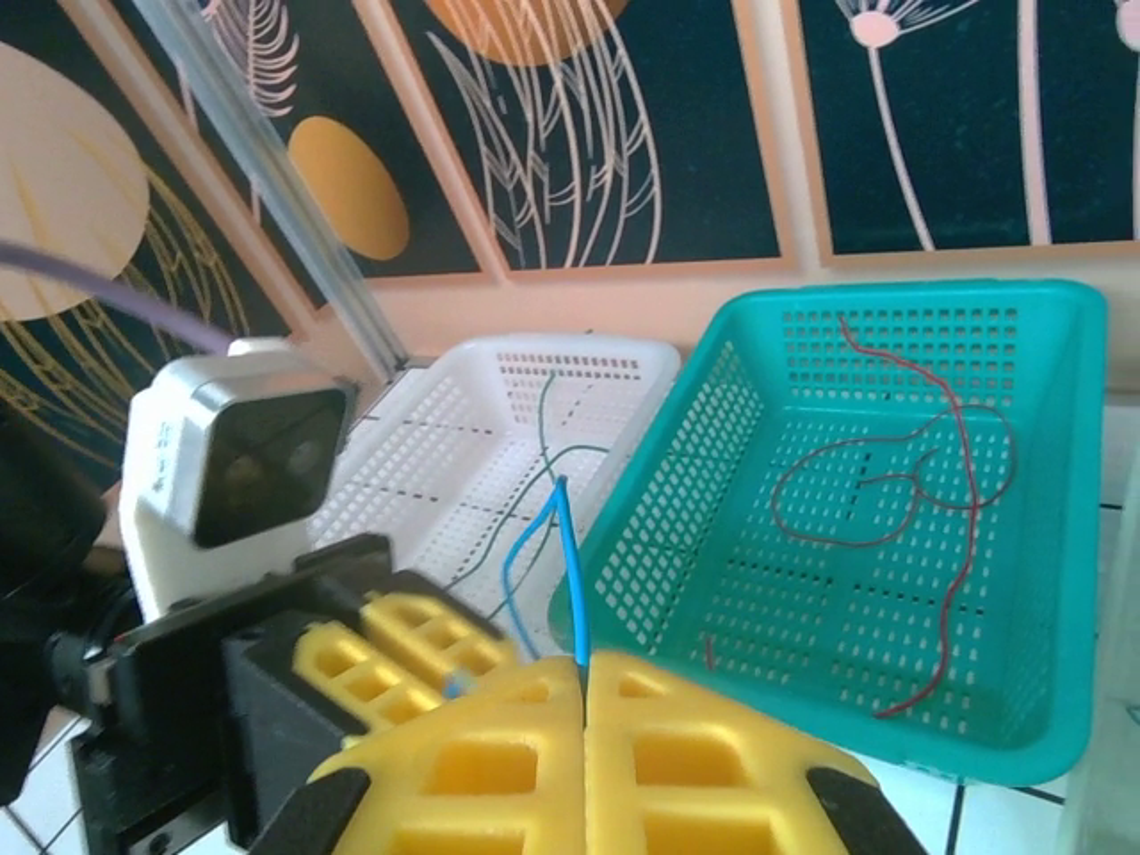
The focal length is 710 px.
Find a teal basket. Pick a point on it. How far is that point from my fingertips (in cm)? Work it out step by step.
Where the fingertips would meet: at (585, 694), depth ≈ 9.3 cm
Teal basket: at (816, 633), depth ≈ 45.5 cm
Ahead = object depth - fingertip depth = 45.5 - 9.3 = 36.2 cm
Right of the fingertips ≈ 15.8 cm
Down from the fingertips ≈ 9.4 cm
Straight-line distance = √(ahead² + right² + down²) = √(36.2² + 15.8² + 9.4²) = 40.6 cm
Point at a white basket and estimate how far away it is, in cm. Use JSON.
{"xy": [433, 472], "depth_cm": 69.0}
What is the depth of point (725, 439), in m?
0.561
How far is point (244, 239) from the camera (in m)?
0.832
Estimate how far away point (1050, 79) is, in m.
0.425
